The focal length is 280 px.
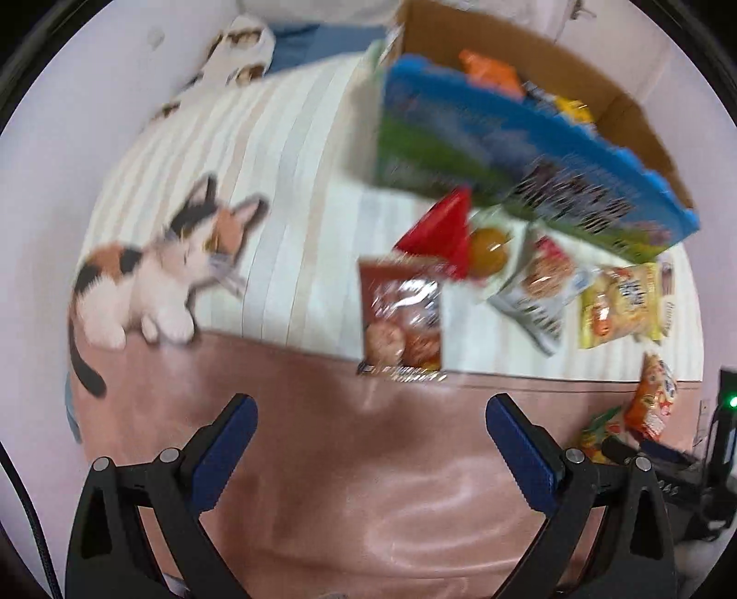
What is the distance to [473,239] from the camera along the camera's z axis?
198 millimetres

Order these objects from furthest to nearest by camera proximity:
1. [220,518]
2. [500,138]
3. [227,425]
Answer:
[220,518] → [500,138] → [227,425]

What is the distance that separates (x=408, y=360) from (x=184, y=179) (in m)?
0.275

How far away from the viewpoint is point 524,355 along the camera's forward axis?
0.670ft

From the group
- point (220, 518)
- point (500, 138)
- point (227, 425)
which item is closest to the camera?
point (227, 425)

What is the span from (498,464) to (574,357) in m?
0.116

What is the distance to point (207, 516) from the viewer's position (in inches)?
7.20

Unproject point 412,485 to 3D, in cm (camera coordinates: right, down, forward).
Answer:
(3.5, 13.8, 19.4)

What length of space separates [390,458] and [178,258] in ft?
0.792

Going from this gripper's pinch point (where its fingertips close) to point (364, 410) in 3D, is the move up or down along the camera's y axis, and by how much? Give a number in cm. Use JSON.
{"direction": "down", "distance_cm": 3.7}

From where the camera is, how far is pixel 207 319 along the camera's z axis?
199mm

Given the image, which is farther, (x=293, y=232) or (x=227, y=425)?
(x=293, y=232)

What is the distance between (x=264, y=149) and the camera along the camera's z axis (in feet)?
0.727

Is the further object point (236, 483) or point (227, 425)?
point (236, 483)

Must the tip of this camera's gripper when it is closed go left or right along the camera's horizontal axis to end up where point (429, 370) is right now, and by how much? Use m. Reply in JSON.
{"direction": "right", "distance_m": 0.045}

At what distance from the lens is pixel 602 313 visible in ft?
0.663

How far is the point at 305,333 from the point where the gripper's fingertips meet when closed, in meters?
0.084

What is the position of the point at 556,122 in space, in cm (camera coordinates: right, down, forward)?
(9.8, -9.9, 9.9)

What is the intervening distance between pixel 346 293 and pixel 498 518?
0.250m

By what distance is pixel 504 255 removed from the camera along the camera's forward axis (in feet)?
0.653

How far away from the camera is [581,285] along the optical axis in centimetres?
21.1

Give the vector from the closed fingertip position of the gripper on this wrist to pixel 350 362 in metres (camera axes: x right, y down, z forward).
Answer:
(-0.013, 0.001, 0.068)

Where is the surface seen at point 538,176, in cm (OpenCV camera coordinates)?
(11.0, -8.7, 14.4)

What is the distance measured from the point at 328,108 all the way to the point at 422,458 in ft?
1.103

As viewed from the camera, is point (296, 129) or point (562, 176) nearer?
point (562, 176)

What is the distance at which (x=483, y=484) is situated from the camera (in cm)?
19.5

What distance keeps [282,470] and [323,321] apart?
123mm
